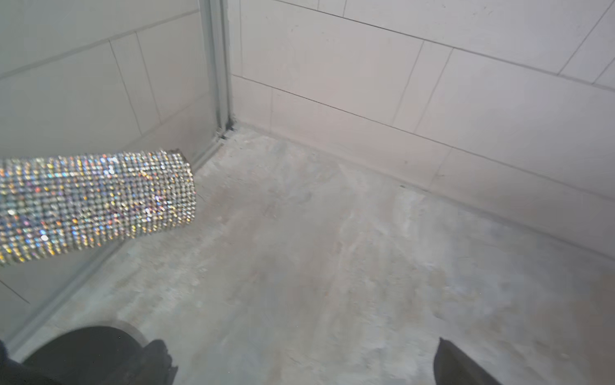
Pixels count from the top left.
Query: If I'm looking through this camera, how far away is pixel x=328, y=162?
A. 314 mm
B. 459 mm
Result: B.
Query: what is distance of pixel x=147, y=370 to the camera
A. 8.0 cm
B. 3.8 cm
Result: A.
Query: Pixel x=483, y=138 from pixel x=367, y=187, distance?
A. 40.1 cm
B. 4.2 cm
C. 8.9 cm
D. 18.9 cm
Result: D.
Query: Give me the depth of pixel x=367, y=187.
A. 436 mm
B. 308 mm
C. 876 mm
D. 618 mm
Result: A.
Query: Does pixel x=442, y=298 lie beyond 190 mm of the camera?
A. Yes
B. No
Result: A.
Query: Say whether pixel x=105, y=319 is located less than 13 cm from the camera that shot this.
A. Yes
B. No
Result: B.
